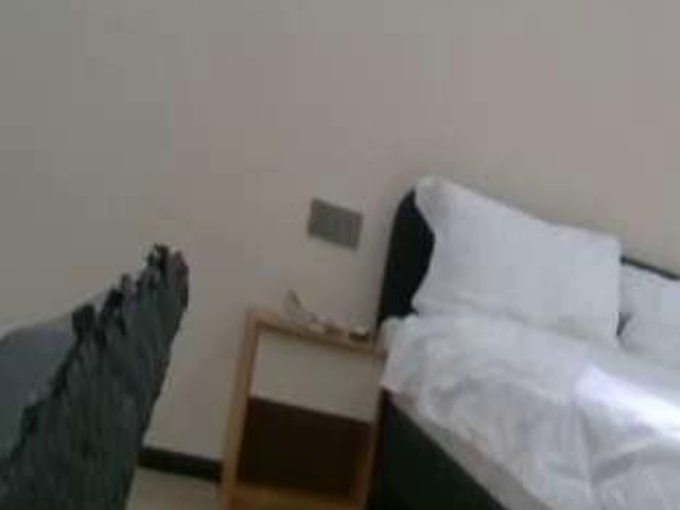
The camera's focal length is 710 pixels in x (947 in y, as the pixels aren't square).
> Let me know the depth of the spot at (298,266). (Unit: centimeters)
232.4 centimeters
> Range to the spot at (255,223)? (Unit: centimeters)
228.8 centimeters
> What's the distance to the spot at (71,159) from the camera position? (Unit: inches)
85.5 inches
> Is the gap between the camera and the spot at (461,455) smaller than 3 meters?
Yes
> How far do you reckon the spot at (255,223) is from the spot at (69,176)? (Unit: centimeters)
54.2 centimeters
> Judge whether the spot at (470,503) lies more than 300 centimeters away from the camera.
No
